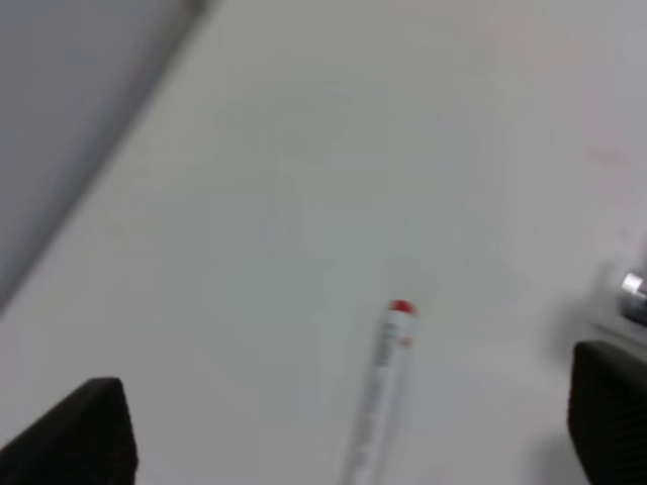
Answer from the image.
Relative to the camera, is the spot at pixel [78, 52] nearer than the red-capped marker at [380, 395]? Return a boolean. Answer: False
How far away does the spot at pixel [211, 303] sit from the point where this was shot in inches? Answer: 15.1 inches.
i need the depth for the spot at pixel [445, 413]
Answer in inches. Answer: 13.0 inches.
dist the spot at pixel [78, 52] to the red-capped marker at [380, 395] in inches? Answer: 12.8 inches.
